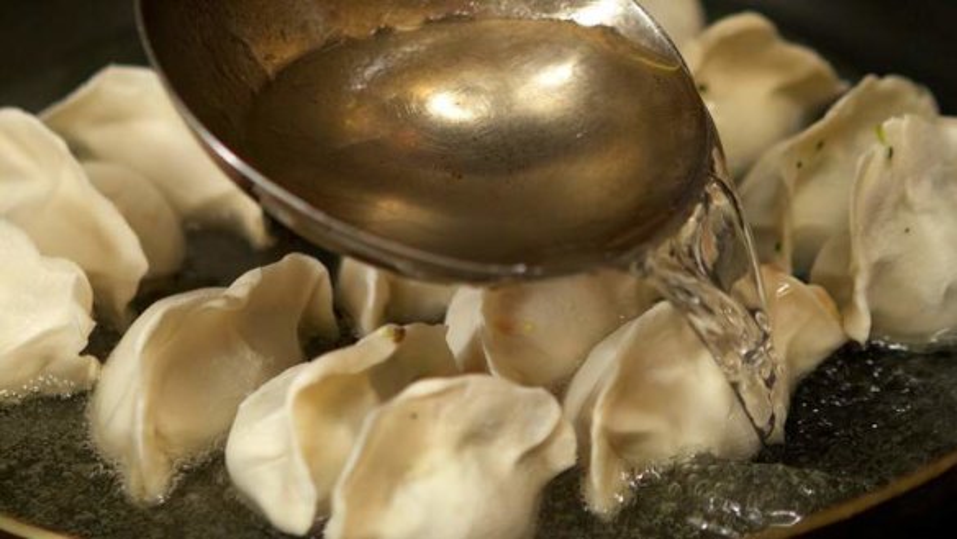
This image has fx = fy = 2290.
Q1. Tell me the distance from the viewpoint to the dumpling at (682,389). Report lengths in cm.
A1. 51.6 centimetres

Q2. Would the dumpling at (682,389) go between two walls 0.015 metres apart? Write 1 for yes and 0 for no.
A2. 0

